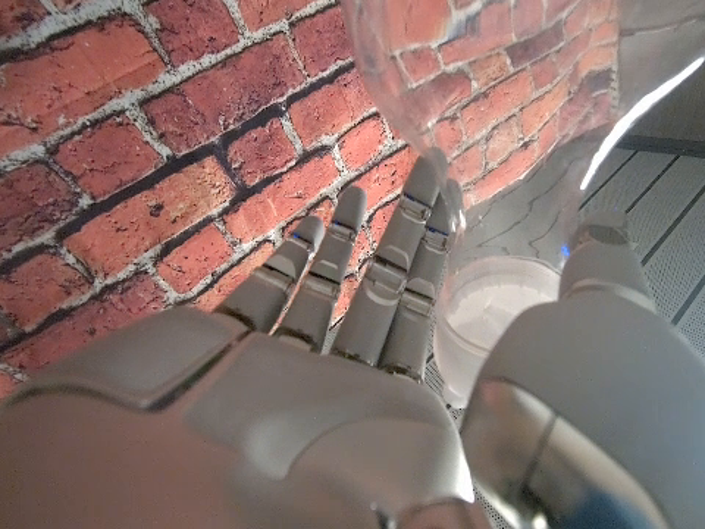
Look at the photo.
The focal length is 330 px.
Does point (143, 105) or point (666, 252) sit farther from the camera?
It's point (666, 252).
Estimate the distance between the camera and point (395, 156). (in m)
Somewhere near 0.559 m.
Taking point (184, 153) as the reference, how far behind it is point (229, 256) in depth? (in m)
0.069 m farther.
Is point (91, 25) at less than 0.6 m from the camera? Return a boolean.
True
